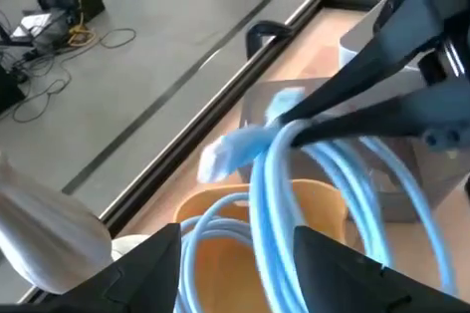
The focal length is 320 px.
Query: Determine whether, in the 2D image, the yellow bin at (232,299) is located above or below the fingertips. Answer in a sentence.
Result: In the 2D image, the yellow bin at (232,299) is below the fingertips.
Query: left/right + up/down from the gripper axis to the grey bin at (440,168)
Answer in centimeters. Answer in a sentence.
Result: The in-plane displacement from the gripper axis to the grey bin at (440,168) amounts to 21.9 cm right and 4.0 cm down.
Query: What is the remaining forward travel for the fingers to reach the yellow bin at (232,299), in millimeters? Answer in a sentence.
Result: The remaining forward travel before the fingers are even with the yellow bin at (232,299) is 151 mm.
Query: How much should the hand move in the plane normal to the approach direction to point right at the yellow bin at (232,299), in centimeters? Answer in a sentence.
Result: Aligning the claw with the yellow bin at (232,299) in the end effector's frame takes 1.2 cm right and 15.1 cm down.
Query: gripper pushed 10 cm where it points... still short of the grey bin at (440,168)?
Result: Yes
